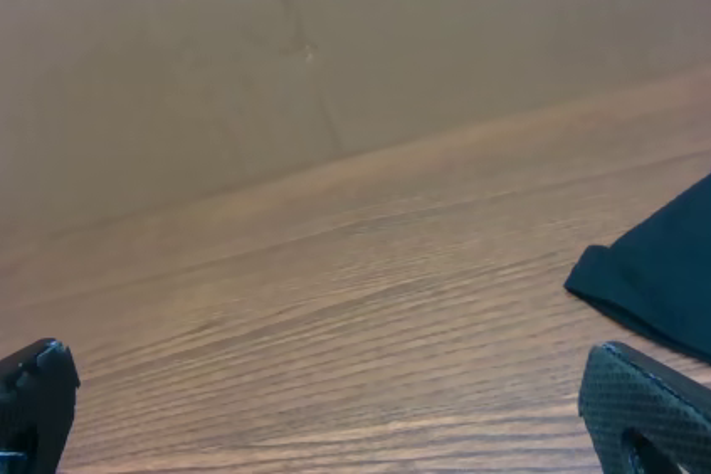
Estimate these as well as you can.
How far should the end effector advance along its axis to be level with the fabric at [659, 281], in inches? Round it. 8
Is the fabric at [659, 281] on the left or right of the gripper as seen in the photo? right
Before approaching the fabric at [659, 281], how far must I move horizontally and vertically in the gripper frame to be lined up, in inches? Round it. 8 right, then 5 down
